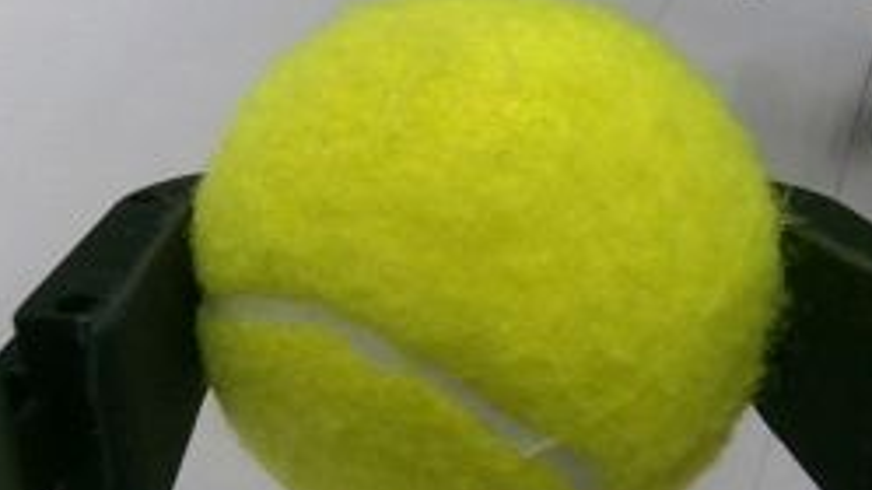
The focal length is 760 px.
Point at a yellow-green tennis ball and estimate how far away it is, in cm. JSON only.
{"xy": [488, 222], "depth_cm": 5.6}
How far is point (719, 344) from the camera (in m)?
0.061
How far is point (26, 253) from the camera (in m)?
0.228
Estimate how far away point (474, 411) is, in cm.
5.7
